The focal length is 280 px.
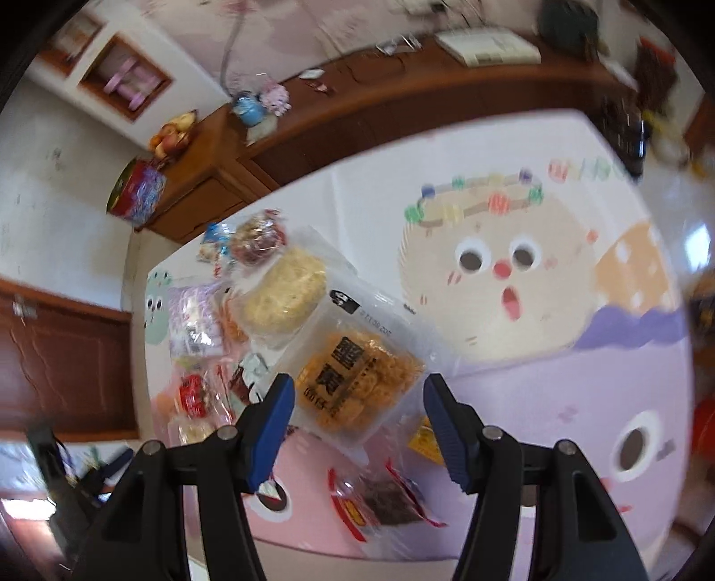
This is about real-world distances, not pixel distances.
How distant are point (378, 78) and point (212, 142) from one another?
587 mm

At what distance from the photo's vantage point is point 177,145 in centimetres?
68.1

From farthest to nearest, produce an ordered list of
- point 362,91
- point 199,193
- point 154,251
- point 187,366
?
point 154,251
point 199,193
point 362,91
point 187,366

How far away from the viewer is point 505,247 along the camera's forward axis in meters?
0.19

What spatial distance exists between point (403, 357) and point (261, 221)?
0.607 ft

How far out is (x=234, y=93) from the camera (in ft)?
2.61

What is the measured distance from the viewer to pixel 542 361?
6.54 inches

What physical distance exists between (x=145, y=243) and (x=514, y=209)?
2279mm

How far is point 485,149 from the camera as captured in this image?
0.21 metres

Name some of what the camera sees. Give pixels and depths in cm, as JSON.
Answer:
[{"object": "red-trimmed dark snack pack", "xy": [380, 500], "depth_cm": 16.7}, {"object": "round pale cake pack", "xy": [286, 294], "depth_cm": 21.0}]

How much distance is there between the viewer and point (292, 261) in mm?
215

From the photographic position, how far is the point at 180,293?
23.6cm

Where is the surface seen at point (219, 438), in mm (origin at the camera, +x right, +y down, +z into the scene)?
(-45, 42, 72)

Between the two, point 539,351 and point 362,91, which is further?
point 362,91

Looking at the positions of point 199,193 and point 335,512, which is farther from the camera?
point 199,193

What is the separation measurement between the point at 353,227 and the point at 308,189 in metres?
0.07

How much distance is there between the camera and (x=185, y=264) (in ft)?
1.02

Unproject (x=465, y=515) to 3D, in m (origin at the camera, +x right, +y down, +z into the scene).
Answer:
(0.085, 0.166, 0.160)
